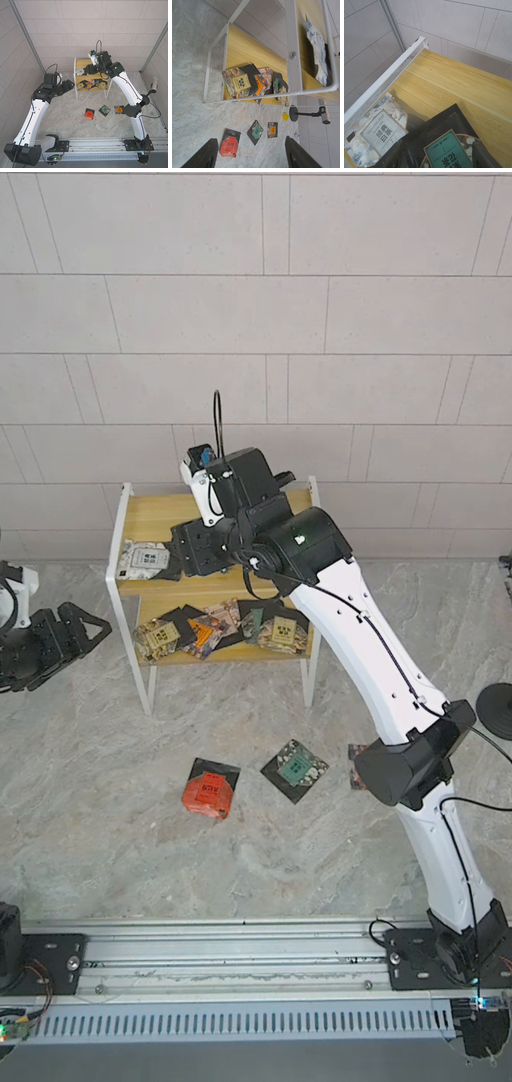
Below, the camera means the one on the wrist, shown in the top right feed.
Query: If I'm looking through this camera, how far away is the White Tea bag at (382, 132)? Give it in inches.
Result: Approximately 5 inches.
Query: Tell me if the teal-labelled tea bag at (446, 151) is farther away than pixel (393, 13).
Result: No.
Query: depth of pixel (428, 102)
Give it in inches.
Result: Approximately 6 inches.
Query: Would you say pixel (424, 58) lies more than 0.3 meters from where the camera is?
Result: No.
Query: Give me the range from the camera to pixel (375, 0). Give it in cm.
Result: Approximately 51 centimeters.
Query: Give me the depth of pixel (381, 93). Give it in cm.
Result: Approximately 16 centimeters.
